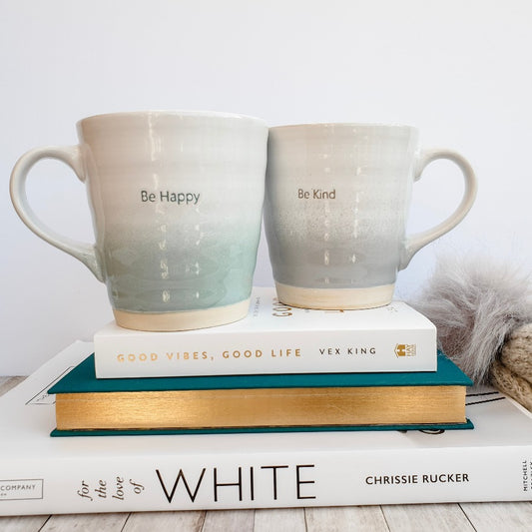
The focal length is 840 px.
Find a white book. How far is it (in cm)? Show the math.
Position in the image: (276, 344)
Edges: (97, 353), (435, 335)
Size in pixels = sqrt((435 - 97)^2 + (353 - 335)^2) = 338 px
True size: about 20.6 cm
Depth = focal length * true size / size in pixels = 840 * 20.6 / 338 = 51.2 cm
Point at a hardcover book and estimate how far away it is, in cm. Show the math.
Position in the image: (263, 399)
Edges: (56, 402), (463, 399)
Size in pixels = sqrt((463 - 56)^2 + (402 - 399)^2) = 407 px
True size: about 24.6 cm
Depth = focal length * true size / size in pixels = 840 * 24.6 / 407 = 50.8 cm
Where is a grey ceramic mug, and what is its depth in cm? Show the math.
Position in the image: (165, 213)
Edges: (101, 115), (237, 318)
Size in pixels = sqrt((237 - 101)^2 + (318 - 115)^2) = 244 px
True size: about 14.7 cm
Depth = focal length * true size / size in pixels = 840 * 14.7 / 244 = 50.6 cm
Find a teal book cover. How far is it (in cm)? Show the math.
Position in the image: (258, 380)
Edges: (51, 392), (470, 383)
Size in pixels = sqrt((470 - 51)^2 + (392 - 383)^2) = 419 px
True size: about 25.2 cm
Depth = focal length * true size / size in pixels = 840 * 25.2 / 419 = 50.5 cm
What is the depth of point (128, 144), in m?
0.488
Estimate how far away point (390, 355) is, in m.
0.513
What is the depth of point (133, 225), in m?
0.498
